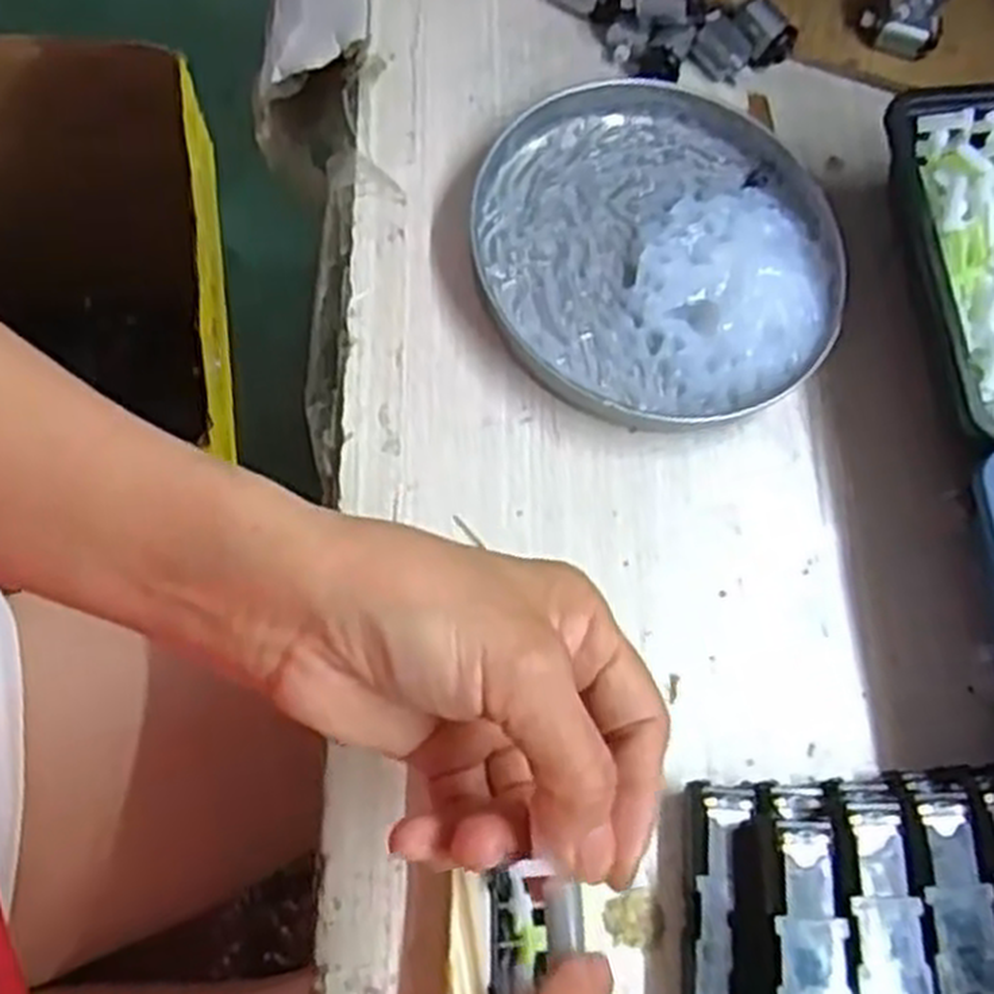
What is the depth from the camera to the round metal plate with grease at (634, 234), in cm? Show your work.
Edge pixels: (471, 254), (845, 254)
Real span parallel to the image plane ≈ 14.6 cm
Apparent span = 845 - 471 = 374 px
Focal length ≈ 1050 px
Depth = focal length × real span / apparent span = 1050 × 14.6 / 374 = 41.0 cm
